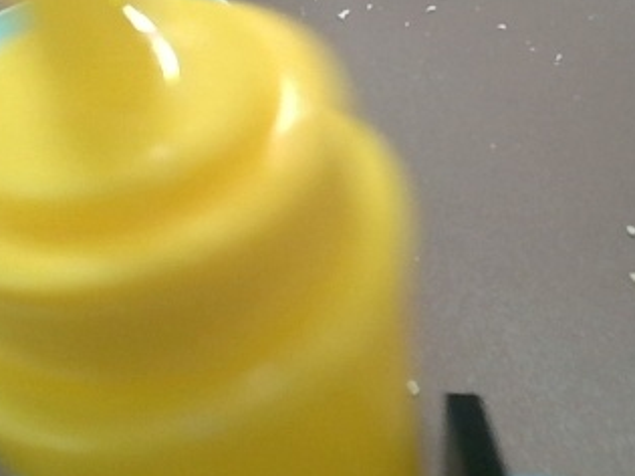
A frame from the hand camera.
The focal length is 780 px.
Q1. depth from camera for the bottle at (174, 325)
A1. 8 cm.

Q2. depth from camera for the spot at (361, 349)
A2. 9 cm.

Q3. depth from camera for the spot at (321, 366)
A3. 9 cm.

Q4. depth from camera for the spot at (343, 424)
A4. 9 cm.

